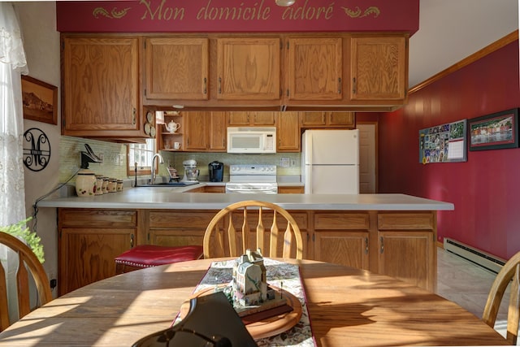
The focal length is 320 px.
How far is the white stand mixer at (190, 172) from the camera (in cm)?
505.5
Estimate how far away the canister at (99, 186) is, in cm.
266.6
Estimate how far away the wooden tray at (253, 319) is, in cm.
70.0
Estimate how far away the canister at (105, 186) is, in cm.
276.4
